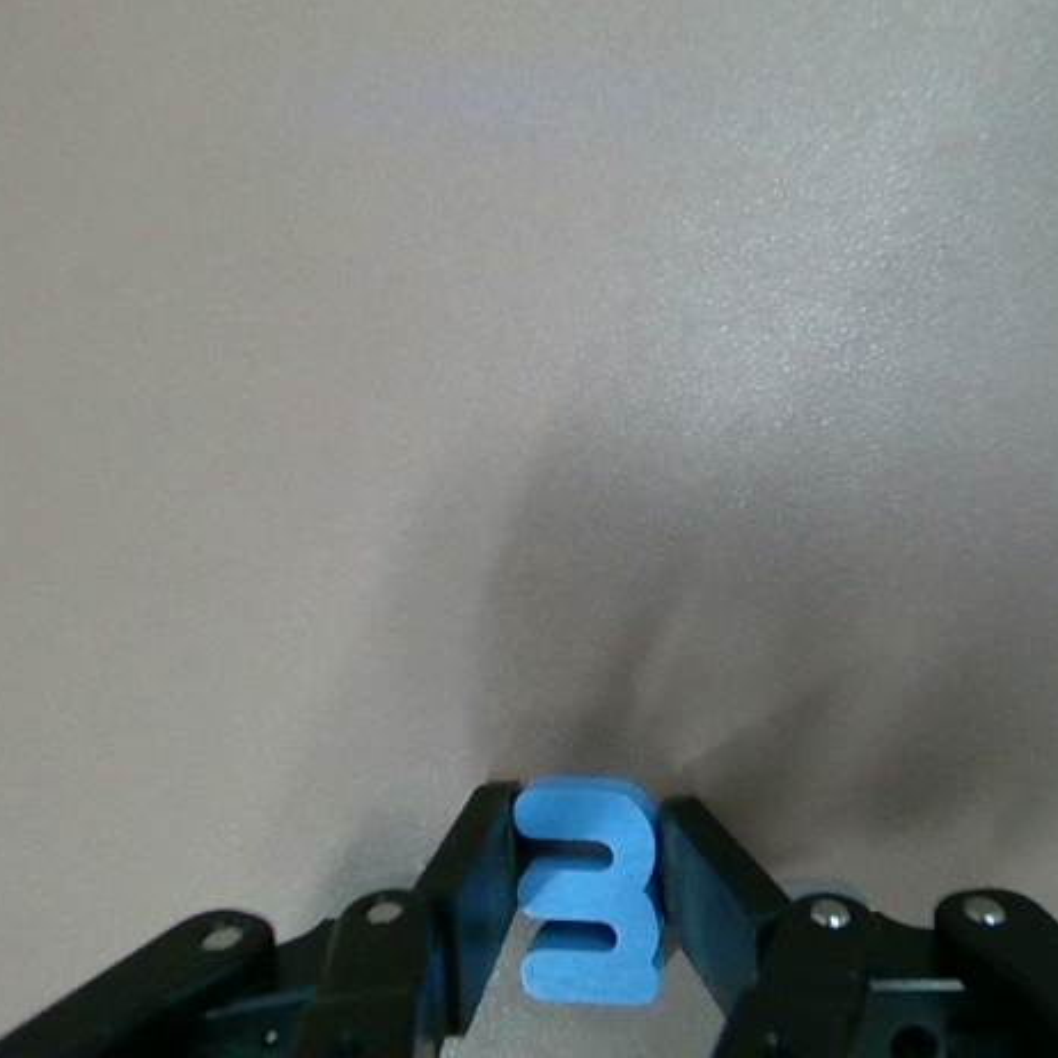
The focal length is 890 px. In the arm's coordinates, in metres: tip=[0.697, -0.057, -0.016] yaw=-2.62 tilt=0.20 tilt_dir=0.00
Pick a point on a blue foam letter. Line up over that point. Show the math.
Blue foam letter: at (585, 896)
Spot straight below the gripper: (592, 834)
Error right in the picture ≈ 0.003 m
Error up in the picture ≈ -0.003 m
Picture right, in the arm's axes = (cos(yaw), sin(yaw)) = (cos(-2.62), sin(-2.62)) = (-0.867, -0.498)
Picture up, in the arm's axes = (-sin(yaw), cos(yaw)) = (0.498, -0.867)
Move = error right × picture right + error up × picture up = 0.003 × (-0.867, -0.498) + (-0.003) × (0.498, -0.867) = (-0.004, 0.001) m
Target = tip + move = (0.697, -0.057) + (-0.004, 0.001) = (0.693, -0.056) m
Distance to move = √((-0.004)² + 0.001²) = 0.004 m
Lined up before moving (within 0.02 m)? 0.004 < 0.02, so yes
